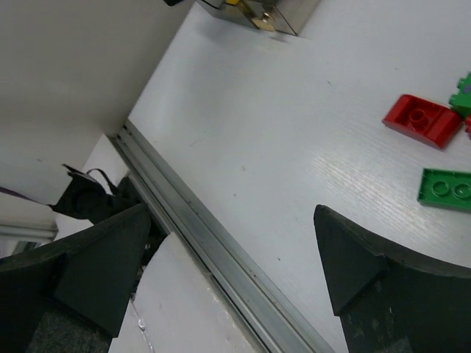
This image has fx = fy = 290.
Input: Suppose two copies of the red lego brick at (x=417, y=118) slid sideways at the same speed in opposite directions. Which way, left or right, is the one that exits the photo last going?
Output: left
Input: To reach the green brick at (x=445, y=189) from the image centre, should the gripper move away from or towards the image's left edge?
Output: away from
